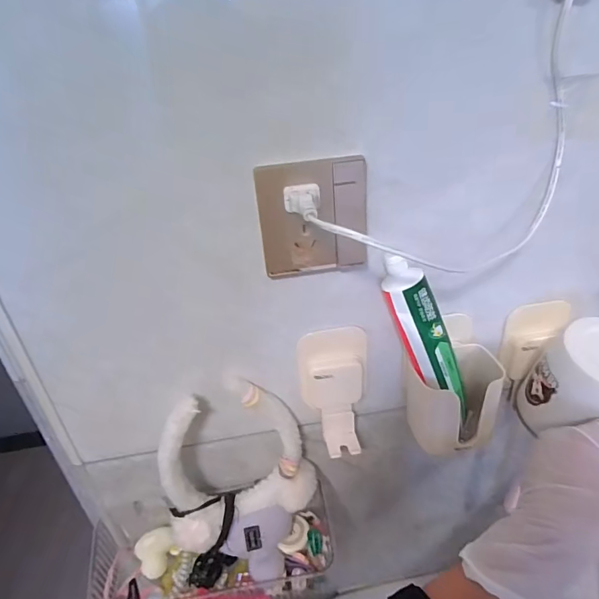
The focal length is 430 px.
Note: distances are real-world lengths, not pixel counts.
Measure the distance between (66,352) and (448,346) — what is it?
334 millimetres

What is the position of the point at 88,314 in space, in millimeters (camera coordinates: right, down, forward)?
(-175, 12, 359)

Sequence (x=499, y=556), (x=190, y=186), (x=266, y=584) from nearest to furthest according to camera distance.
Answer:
(x=499, y=556), (x=190, y=186), (x=266, y=584)

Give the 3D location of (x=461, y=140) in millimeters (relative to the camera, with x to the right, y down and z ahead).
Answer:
(130, -128, 349)

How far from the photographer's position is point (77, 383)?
1.288 feet

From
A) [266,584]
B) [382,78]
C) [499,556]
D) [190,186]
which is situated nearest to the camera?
[499,556]

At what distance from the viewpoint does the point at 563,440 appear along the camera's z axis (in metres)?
0.325

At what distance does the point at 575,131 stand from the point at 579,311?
18.1 centimetres

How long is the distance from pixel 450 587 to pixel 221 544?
0.230 m

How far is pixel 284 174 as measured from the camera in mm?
328

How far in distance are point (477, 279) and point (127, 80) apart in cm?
33.9

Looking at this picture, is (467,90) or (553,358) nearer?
(467,90)

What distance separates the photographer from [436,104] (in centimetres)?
33.5

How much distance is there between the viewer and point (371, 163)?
1.148 ft

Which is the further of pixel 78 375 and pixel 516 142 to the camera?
pixel 78 375

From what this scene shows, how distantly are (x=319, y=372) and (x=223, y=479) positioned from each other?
0.186 meters

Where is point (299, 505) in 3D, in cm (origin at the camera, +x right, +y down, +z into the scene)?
(0.0, 21.5, 45.3)

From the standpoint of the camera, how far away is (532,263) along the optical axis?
0.412 m

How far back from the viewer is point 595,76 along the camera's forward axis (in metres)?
0.339

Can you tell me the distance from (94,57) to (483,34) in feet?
0.918

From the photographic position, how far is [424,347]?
14.94 inches

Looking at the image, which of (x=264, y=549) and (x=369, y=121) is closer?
(x=369, y=121)

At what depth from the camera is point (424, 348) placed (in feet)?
1.247
